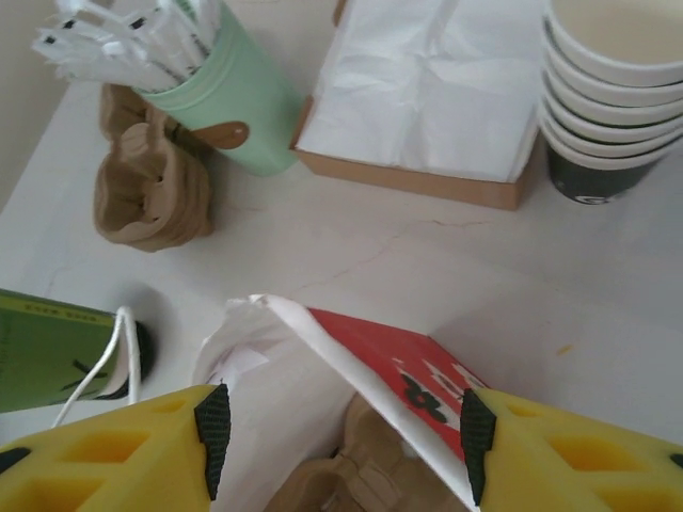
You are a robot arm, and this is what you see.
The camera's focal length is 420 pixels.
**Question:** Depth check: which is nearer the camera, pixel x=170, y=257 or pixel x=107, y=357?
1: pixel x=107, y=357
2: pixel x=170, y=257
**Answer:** 1

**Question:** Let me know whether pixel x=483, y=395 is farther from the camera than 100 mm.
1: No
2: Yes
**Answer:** 1

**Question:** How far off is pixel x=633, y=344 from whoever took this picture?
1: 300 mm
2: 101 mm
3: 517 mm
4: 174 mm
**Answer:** 1

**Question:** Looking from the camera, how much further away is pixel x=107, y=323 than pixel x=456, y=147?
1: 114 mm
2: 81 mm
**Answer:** 2

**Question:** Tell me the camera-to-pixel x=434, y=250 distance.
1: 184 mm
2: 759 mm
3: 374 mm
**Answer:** 3

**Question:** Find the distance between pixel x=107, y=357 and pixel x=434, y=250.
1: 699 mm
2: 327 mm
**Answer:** 2

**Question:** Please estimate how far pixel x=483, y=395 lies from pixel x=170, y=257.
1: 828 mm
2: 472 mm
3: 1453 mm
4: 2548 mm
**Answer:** 2

